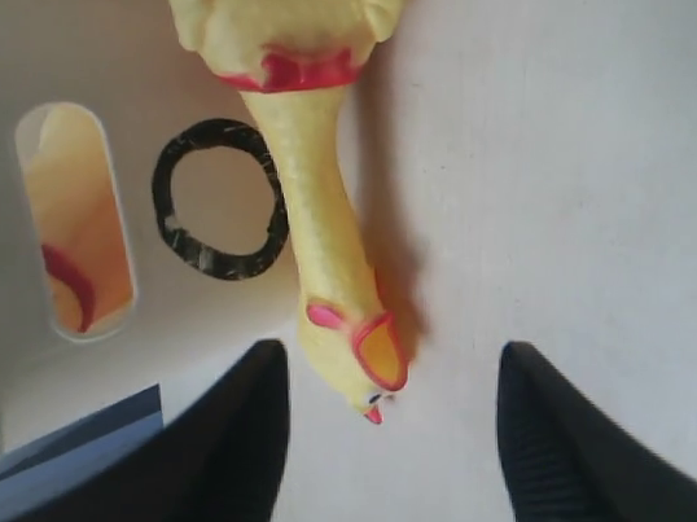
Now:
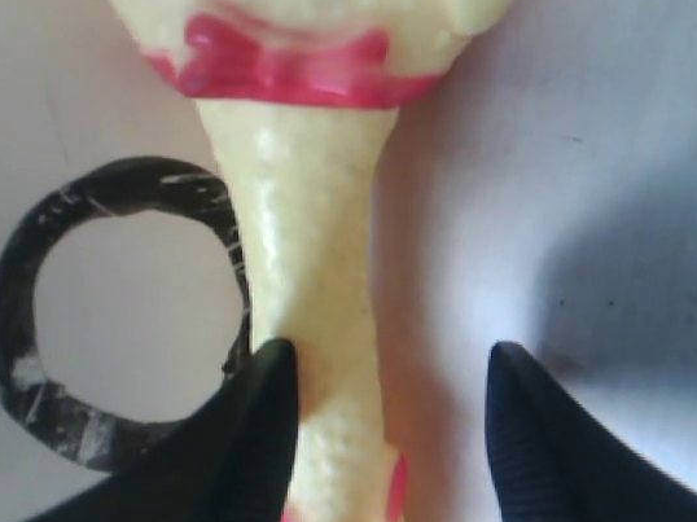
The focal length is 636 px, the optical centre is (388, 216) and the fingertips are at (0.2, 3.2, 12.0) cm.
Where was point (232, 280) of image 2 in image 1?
[266, 181]
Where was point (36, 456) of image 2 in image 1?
[179, 263]
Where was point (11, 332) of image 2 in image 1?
[161, 204]
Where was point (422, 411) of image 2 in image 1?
[379, 251]
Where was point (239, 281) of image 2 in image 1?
[270, 182]
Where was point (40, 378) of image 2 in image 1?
[177, 227]
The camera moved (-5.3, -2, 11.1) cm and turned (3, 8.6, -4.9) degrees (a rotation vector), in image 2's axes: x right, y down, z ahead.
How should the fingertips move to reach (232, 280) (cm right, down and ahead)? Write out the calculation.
Same point in image 1: (266, 181)
Lens distortion: small
Without the rotation = (266, 181) rotated by (-3, -8.6, 4.9) degrees = (166, 199)
Shift in y = 199 - 280 = -81 px
Pixels from centre = 199 - 216 = -17 px
Depth = (focal length × move down - pixels from centre × move ahead) / shift = (636 × (-2) - (-17) × 11.1) / (-81) = (-1272 - (-188.7)) / (-81) = -1083.3 / (-81) = 13.4 cm
Right of the camera = (x - centre x) × depth / focal length = (232 - 388) × 13.4 / 636 = -3.3 cm
Down from the camera = (y - centre y) × depth / focal length = (280 - 216) × 13.4 / 636 = 1.3 cm
Offset = (right, down, depth) - fingertips = (-3.3, 1.3, 13.4) - (0.2, 3.2, 12.0) = (-3.5, -1.9, 1.4) cm
Is that point where the fingertips would close? no
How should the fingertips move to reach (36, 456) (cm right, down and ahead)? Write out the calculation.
Same point in image 1: (179, 263)
Lens distortion: small
Without the rotation = (179, 263) rotated by (-3, -8.6, 4.9) degrees = (61, 277)
Shift in y = 277 - 456 = -179 px
Pixels from centre = 277 - 216 = 61 px
Depth = (focal length × move down - pixels from centre × move ahead) / shift = (636 × (-2) - 61 × 11.1) / (-179) = (-1272 - 677.1) / (-179) = -1949.1 / (-179) = 10.9 cm
Right of the camera = (x - centre x) × depth / focal length = (36 - 388) × 10.9 / 636 = -6.0 cm
Down from the camera = (y - centre y) × depth / focal length = (456 - 216) × 10.9 / 636 = 4.1 cm
Offset = (right, down, depth) - fingertips = (-6.0, 4.1, 10.9) - (0.2, 3.2, 12.0) = (-6.2, 0.9, -1.1) cm
Is that point where the fingertips would close? no
